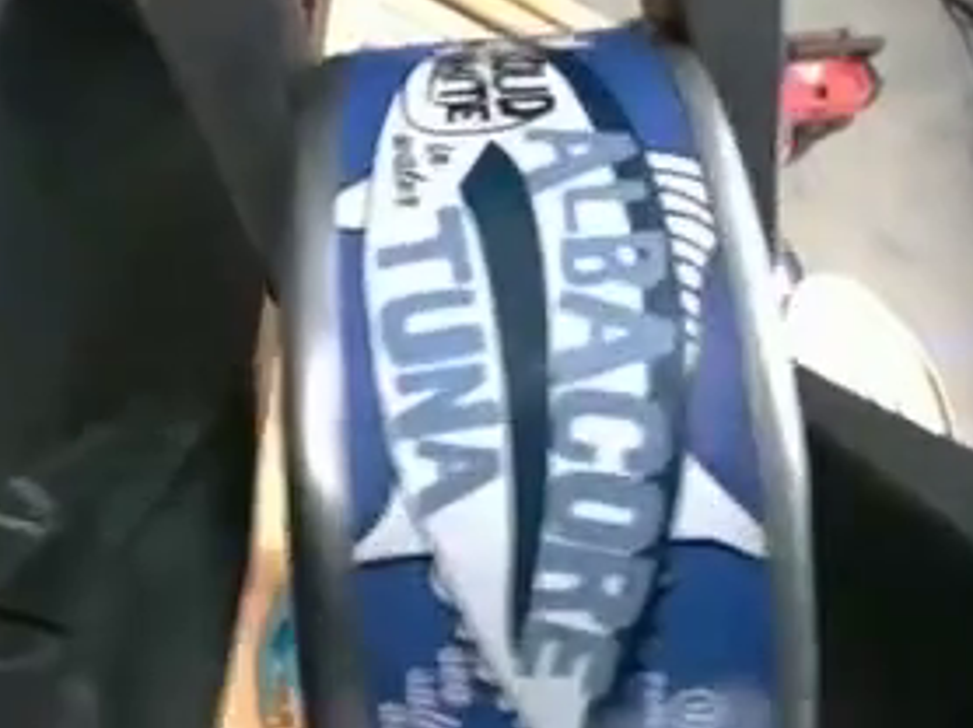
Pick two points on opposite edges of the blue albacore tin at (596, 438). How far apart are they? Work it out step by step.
Physical span ≈ 3.6 cm
Opposite edges: (292, 454), (798, 428)
Span in pixels = sqrt((798 - 292)^2 + (454 - 428)^2) = 507 px
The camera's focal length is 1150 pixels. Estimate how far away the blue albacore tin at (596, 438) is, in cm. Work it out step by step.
Depth = focal length * physical span / span in pixels = 1150 * 3.6 / 507 = 8.2 cm
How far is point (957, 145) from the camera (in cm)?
317.1
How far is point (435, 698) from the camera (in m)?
0.08
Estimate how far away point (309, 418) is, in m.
0.08
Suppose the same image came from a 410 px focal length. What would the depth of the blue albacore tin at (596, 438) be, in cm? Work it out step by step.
Depth = focal length * physical span / span in pixels = 410 * 3.6 / 507 = 2.9 cm
